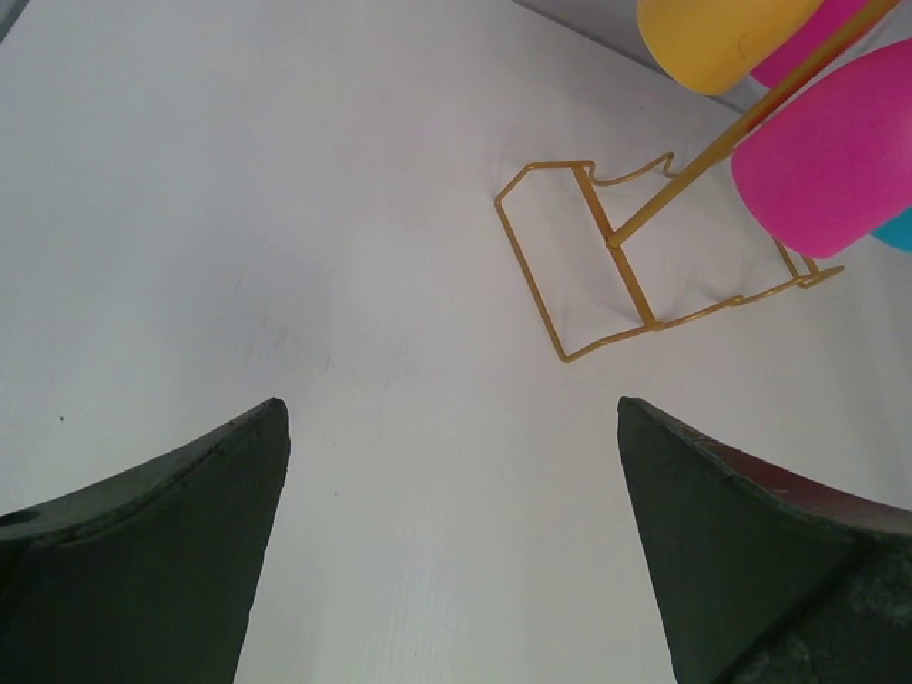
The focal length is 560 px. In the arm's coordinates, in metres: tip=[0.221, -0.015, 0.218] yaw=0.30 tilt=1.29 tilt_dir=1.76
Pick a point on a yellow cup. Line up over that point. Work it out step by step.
Yellow cup: pixel (707, 43)
Going straight down, the gripper lands at: (325, 499)
Offset right in the picture: about 0.158 m
Offset up in the picture: about 0.230 m
Picture right, in the arm's axes = (cos(yaw), sin(yaw)) = (cos(0.30), sin(0.30)) = (0.955, 0.296)
Picture up, in the arm's axes = (-sin(yaw), cos(yaw)) = (-0.296, 0.955)
Move = offset right * picture right + offset up * picture up = 0.158 * (0.955, 0.296) + 0.230 * (-0.296, 0.955) = (0.083, 0.266) m
Goal = tip + move = (0.221, -0.015) + (0.083, 0.266) = (0.304, 0.251) m
Distance to move = sqrt(0.083^2 + 0.266^2) = 0.279 m
Lined up already (within 0.02 m)? 0.279 >= 0.02, so no
